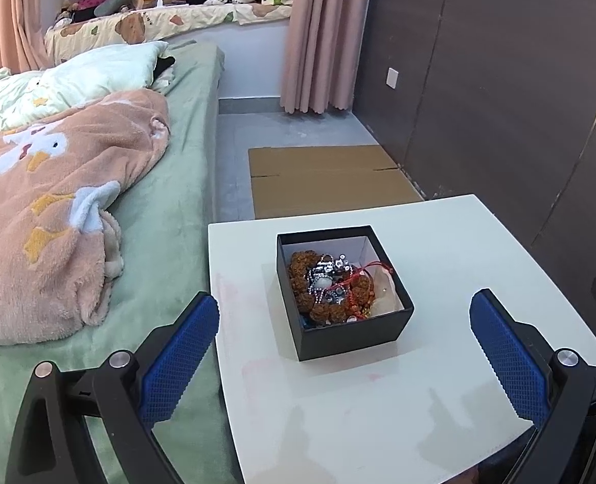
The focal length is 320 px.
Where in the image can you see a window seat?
(173,18)

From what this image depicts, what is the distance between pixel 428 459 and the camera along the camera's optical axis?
0.211 metres

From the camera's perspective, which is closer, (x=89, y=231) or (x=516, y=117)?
(x=89, y=231)

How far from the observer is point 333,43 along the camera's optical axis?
4.702ft

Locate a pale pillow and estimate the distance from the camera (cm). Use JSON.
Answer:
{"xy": [102, 74], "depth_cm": 64.6}

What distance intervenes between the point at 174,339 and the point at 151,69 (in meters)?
0.885

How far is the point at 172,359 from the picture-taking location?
8.2cm

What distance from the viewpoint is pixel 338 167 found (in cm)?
138.1

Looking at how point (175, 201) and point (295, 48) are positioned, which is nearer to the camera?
point (175, 201)

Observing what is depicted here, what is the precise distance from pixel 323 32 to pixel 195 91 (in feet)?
3.176

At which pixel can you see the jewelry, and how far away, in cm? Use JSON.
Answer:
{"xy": [329, 281], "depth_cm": 33.1}

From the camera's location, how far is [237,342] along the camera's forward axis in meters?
0.297

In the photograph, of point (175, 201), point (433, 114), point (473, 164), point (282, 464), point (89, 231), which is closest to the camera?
point (282, 464)

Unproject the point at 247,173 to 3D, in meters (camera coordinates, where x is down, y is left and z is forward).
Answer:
(-0.286, 0.218, 1.309)

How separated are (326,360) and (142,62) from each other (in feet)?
2.885

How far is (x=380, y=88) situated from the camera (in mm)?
1461

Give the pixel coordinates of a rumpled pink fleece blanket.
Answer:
[36, 204]

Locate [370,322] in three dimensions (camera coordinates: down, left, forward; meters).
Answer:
(0.071, -0.061, 0.262)

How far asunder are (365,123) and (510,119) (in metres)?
1.062

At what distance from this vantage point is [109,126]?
46.9 centimetres

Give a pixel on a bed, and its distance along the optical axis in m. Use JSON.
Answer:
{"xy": [173, 204], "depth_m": 0.445}

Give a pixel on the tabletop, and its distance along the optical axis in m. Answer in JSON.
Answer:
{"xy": [444, 413], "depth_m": 0.242}

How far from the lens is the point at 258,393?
10.29 inches
